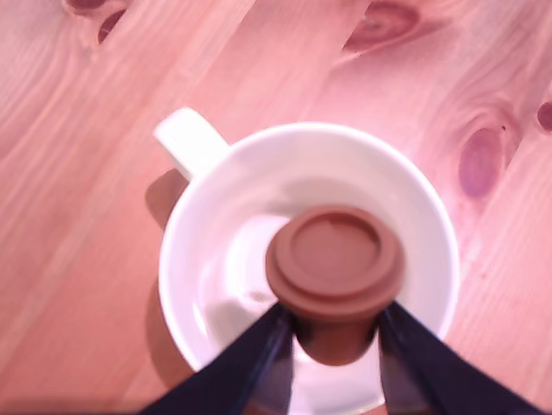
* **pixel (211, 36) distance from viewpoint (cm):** 24.1
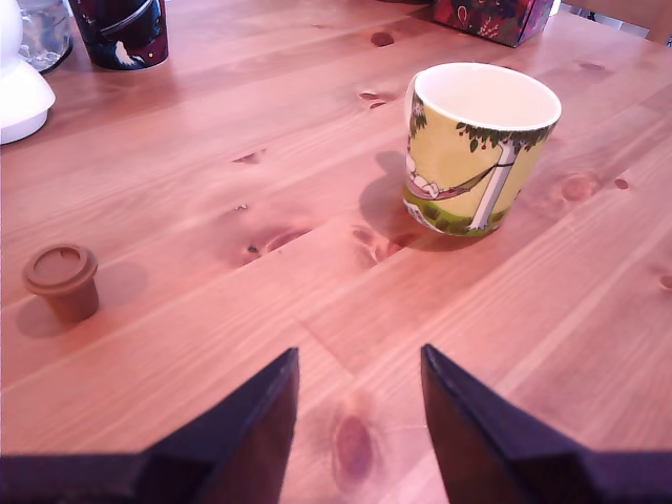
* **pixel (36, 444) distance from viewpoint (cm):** 19.3
